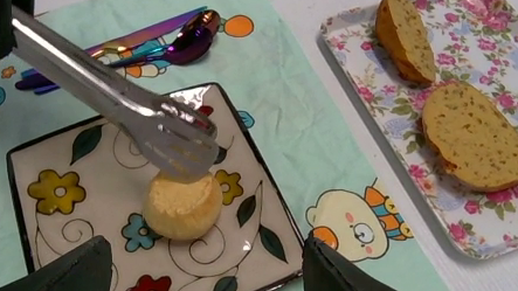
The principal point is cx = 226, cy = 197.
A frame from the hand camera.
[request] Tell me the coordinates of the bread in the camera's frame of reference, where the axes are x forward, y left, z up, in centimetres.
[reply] (34.6, 3.2, -0.5)
